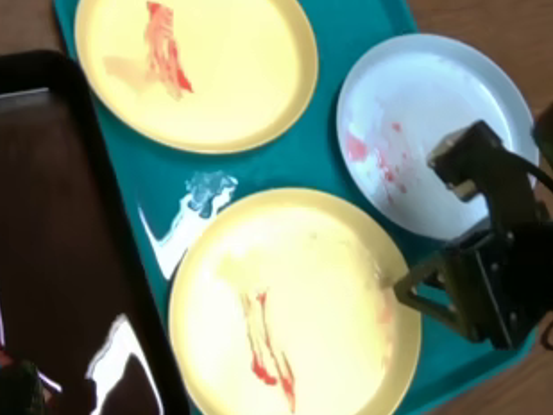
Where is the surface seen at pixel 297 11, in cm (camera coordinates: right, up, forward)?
(1.9, 16.6, 48.6)

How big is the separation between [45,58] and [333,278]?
25.4cm

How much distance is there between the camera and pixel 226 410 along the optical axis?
0.395 metres

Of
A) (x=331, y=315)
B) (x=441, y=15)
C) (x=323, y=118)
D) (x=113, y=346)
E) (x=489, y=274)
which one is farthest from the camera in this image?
(x=441, y=15)

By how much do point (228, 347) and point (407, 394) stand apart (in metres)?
0.142

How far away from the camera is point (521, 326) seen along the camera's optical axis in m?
0.346

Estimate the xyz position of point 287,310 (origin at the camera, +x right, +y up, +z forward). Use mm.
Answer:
(9, -74, 427)

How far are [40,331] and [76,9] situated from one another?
233mm

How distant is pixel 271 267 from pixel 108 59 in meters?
0.194

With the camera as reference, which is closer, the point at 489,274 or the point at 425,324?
the point at 489,274

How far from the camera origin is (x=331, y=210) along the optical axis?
0.454 m

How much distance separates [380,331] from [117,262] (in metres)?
0.200

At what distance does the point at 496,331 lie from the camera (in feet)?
1.135

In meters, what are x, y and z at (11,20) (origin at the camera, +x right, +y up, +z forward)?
(-0.192, 0.136, 0.431)

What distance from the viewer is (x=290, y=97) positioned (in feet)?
1.552

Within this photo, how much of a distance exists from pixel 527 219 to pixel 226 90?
244 mm

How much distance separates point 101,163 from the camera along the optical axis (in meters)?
0.405

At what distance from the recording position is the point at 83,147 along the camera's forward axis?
16.38 inches

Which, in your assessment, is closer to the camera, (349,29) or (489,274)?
(489,274)

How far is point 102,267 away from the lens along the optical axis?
0.398m

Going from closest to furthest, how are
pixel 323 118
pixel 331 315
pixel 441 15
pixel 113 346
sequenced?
pixel 113 346
pixel 331 315
pixel 323 118
pixel 441 15

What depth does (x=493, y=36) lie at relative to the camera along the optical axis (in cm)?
57.7

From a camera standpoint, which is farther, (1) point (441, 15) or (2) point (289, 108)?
(1) point (441, 15)
